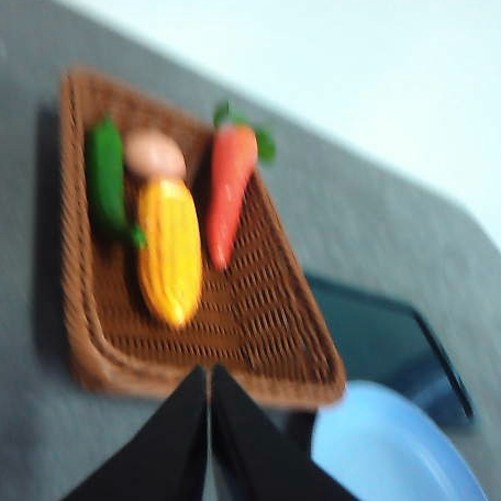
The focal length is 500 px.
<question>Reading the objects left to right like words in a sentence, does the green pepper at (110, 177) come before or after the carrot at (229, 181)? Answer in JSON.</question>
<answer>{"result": "before"}</answer>
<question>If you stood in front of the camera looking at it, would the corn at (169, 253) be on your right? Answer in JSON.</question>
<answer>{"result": "yes"}</answer>
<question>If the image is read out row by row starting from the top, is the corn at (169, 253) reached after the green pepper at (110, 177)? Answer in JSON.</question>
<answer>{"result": "yes"}</answer>
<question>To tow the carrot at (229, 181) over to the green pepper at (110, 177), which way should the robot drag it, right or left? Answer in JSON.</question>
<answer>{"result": "left"}</answer>
